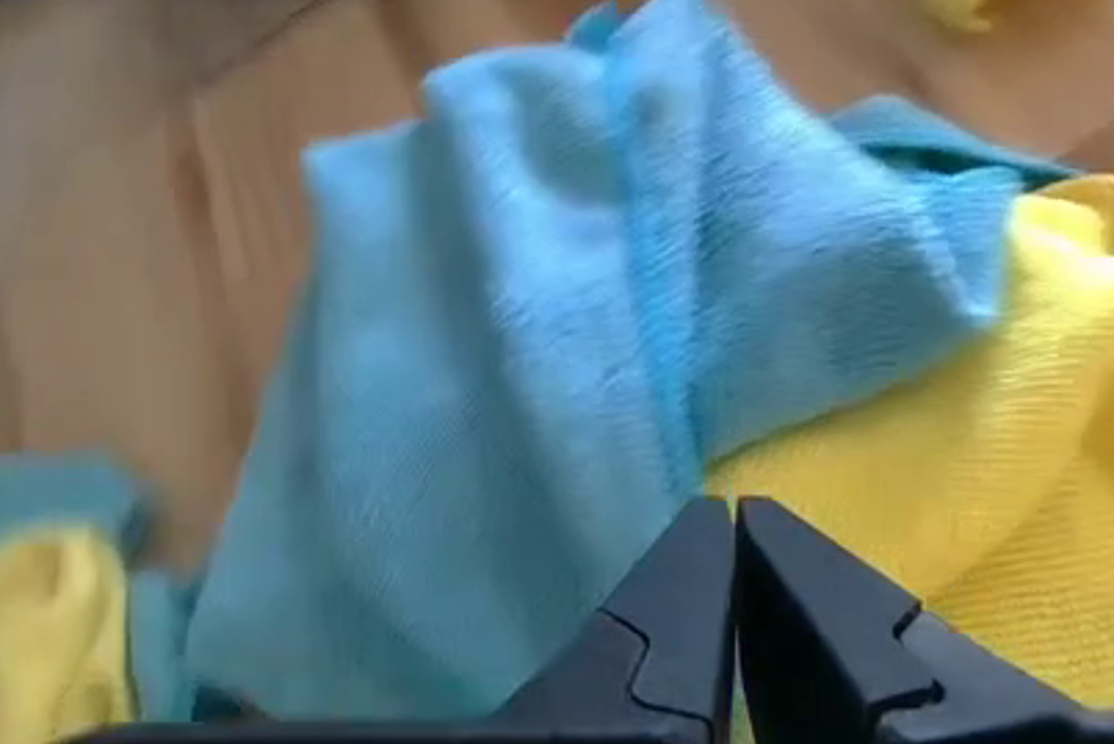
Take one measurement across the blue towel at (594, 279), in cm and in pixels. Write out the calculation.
Physical span: about 16.4 cm
Edges: (205, 581), (808, 114)
Span in the image = sqrt((808 - 205)^2 + (581 - 114)^2) = 763 px
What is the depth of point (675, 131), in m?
0.181
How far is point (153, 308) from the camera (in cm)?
32.2
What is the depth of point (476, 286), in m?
0.175
